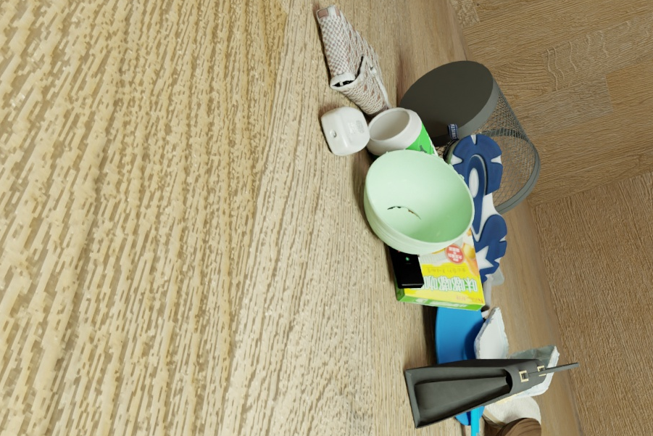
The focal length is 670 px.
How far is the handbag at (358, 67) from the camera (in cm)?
96.9
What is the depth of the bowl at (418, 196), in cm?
88.3
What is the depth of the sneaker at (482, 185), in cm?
111.1
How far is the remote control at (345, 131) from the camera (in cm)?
84.9
